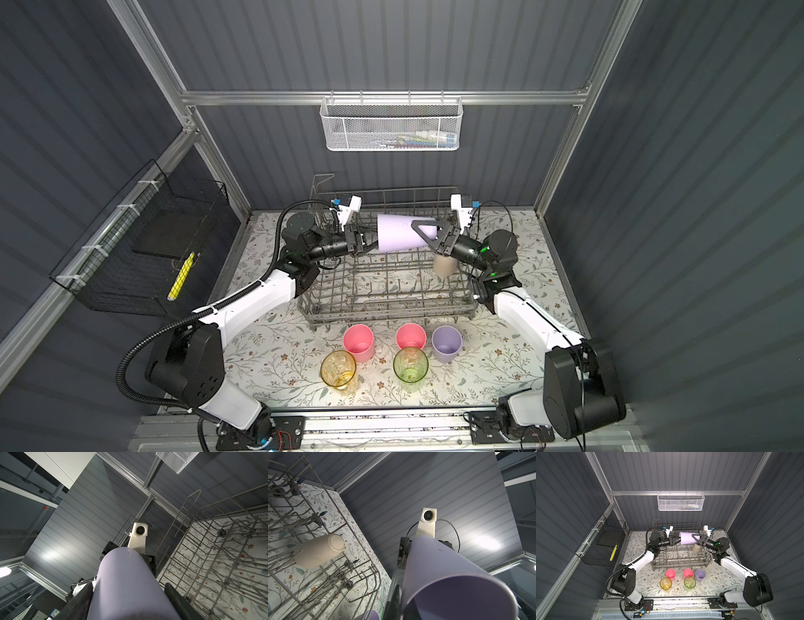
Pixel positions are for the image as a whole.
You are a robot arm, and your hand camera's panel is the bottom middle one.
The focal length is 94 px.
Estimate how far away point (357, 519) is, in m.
0.70
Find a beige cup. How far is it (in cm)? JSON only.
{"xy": [318, 550], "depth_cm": 24.4}
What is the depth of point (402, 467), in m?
0.60
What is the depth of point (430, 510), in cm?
21.4
